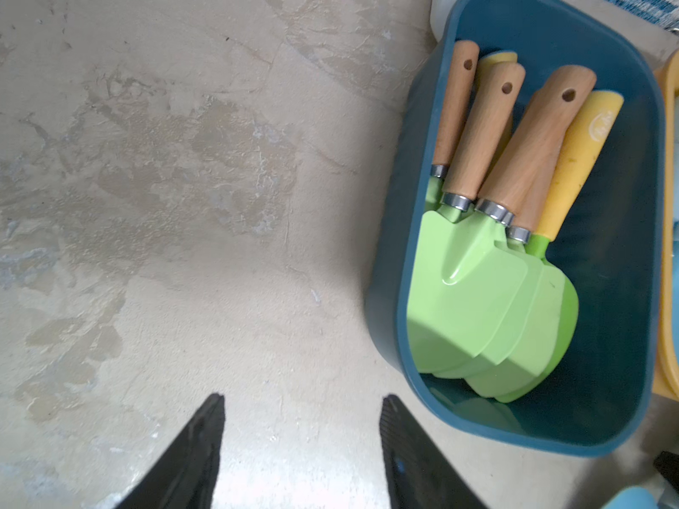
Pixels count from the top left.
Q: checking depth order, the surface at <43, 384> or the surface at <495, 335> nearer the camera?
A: surface at <43, 384>
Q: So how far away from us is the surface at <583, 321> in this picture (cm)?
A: 21.6
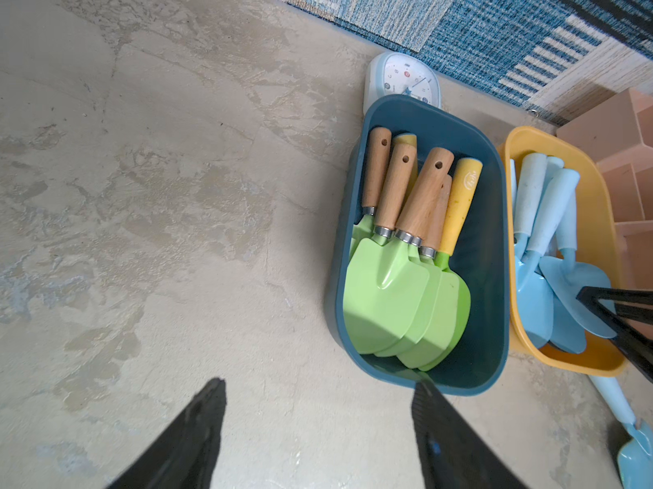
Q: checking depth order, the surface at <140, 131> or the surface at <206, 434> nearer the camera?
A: surface at <206, 434>
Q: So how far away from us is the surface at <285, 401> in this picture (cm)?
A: 23.6
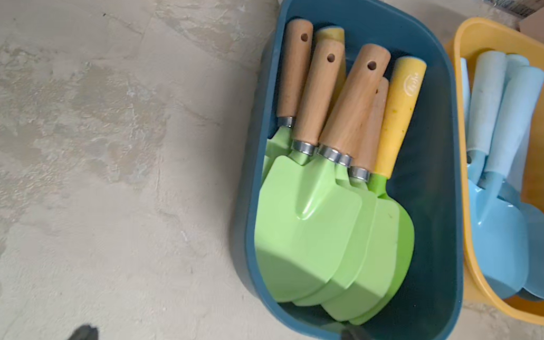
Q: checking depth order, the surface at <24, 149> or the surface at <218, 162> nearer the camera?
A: surface at <24, 149>
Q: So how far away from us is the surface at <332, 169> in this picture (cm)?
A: 28.2
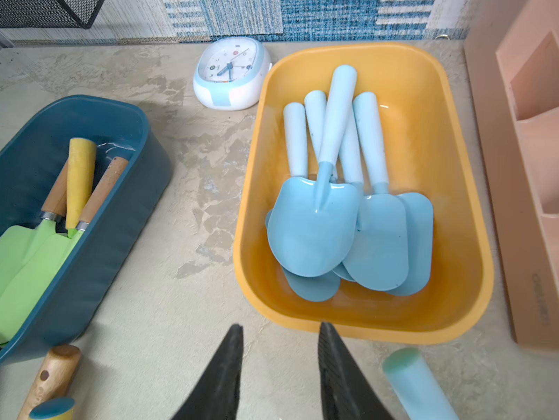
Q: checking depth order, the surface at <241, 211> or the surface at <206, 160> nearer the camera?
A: surface at <241, 211>
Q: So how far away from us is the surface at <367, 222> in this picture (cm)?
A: 21.4
